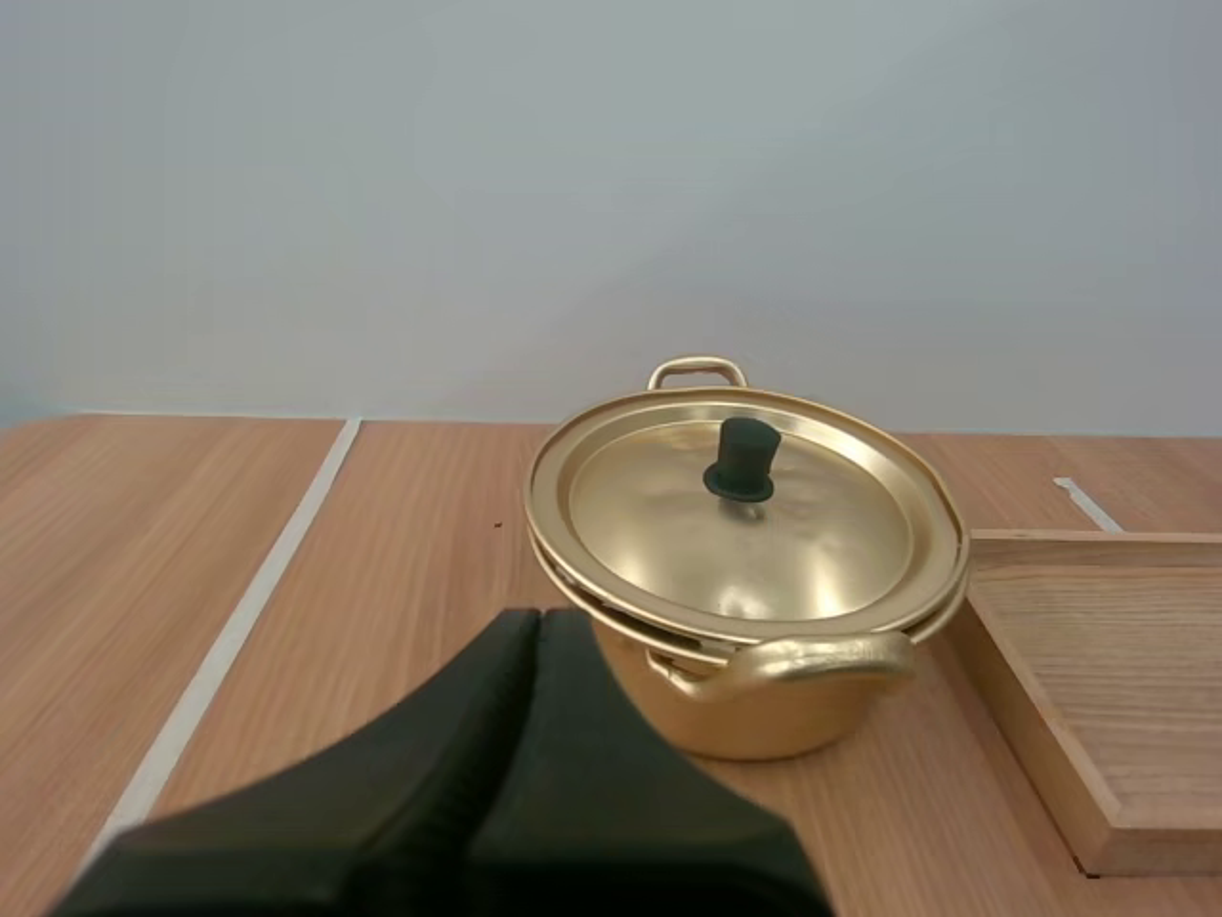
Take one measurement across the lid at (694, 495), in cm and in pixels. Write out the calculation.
Actual size ≈ 16.6 cm
Edge pixels: (553, 432), (942, 607)
Size in the image = sqrt((942 - 553)^2 + (607 - 432)^2) = 427 px
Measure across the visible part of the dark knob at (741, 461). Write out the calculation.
Actual size ≈ 3.1 cm
Edge pixels: (736, 499), (748, 419)
Size in the image = sqrt((748 - 736)^2 + (499 - 419)^2) = 81 px
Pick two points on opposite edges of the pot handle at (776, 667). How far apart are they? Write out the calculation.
Actual size ≈ 7.5 cm
Edge pixels: (661, 677), (914, 656)
Size in the image = sqrt((914 - 661)^2 + (677 - 656)^2) = 254 px
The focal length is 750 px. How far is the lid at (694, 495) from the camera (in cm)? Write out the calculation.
Depth = focal length * actual size / size in the image = 750 * 16.6 / 427 = 29.2 cm
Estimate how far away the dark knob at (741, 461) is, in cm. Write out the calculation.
Depth = focal length * actual size / size in the image = 750 * 3.1 / 81 = 28.7 cm
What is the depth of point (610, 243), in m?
0.439
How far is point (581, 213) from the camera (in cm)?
42.9
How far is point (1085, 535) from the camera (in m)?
0.365
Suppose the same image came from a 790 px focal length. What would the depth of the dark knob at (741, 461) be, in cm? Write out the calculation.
Depth = focal length * actual size / size in the image = 790 * 3.1 / 81 = 30.2 cm
